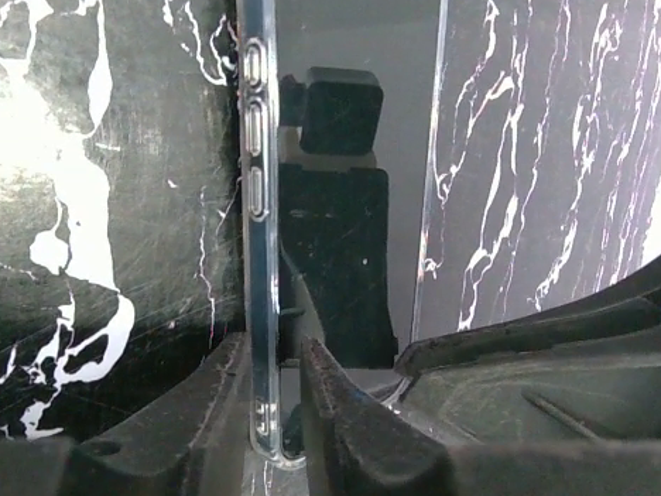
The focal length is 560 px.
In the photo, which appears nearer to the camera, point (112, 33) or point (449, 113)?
point (112, 33)

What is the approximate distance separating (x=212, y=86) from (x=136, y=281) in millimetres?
47

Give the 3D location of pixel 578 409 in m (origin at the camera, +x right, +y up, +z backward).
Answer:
(0.074, -0.048, -0.168)

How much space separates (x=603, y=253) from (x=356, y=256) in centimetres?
32.2

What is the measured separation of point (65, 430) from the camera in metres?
0.112

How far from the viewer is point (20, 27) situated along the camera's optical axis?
0.092m

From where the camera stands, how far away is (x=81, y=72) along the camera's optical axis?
0.332 ft

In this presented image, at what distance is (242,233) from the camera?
141 mm

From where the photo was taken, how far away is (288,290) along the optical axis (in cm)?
14.7

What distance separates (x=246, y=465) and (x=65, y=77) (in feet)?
0.383

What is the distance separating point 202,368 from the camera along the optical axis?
112mm

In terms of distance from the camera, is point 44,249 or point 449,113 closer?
point 44,249

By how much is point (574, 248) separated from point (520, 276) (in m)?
0.084

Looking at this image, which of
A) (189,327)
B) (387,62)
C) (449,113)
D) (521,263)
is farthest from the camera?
(521,263)

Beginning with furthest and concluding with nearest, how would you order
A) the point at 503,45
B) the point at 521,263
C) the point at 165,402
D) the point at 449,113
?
the point at 521,263 > the point at 503,45 > the point at 449,113 > the point at 165,402

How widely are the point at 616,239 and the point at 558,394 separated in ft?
1.048

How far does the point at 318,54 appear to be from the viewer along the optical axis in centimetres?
13.5

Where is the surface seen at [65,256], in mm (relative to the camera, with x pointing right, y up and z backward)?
(-52, -2, -105)

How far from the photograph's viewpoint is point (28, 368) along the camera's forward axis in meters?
0.103

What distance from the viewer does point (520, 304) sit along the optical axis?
0.311m

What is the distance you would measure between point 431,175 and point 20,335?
150 millimetres

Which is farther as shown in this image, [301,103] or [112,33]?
[301,103]

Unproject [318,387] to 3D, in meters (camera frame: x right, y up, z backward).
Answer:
(-0.002, -0.027, -0.105)
